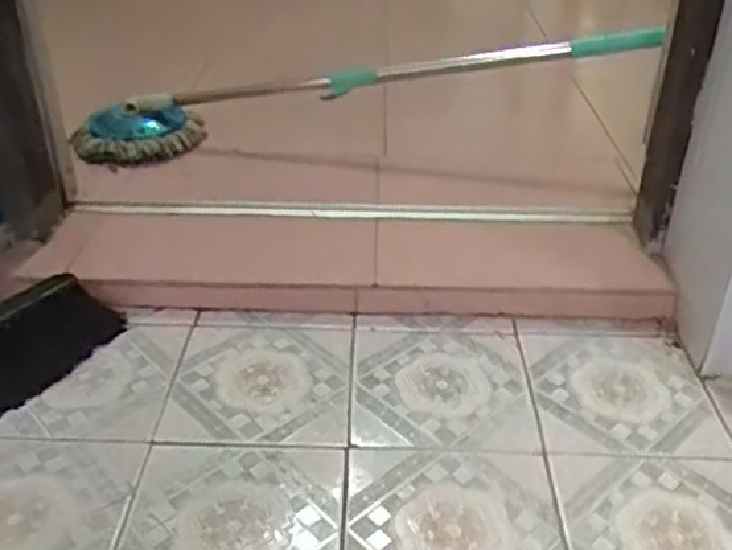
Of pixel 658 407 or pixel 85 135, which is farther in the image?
pixel 85 135

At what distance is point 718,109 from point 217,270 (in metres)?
0.721

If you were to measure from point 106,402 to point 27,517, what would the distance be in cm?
16.4

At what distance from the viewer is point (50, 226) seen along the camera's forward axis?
1173mm

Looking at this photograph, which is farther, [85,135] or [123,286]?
[85,135]

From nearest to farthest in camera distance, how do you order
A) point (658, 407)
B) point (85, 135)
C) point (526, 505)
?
point (526, 505), point (658, 407), point (85, 135)

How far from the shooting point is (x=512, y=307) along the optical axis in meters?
1.011

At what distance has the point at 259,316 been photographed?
990 millimetres

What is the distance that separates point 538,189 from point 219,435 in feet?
2.516

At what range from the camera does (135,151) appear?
1.327 m

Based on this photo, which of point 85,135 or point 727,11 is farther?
point 85,135

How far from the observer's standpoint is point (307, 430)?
819 millimetres

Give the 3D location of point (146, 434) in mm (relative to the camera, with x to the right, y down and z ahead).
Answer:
(-234, 170, 812)

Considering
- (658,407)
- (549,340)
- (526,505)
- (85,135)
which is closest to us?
(526,505)

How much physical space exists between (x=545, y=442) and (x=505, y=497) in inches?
3.77

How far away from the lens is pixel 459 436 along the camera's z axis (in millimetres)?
817

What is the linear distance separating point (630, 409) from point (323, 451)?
347mm

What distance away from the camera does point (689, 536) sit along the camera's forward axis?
0.709 metres

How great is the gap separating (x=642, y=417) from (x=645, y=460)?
6.6cm

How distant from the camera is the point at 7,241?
1.022 metres

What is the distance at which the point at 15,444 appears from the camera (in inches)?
31.30

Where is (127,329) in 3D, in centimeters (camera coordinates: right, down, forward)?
(-30.0, 6.9, 95.9)

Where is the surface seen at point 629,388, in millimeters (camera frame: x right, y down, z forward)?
(305, 131, 882)
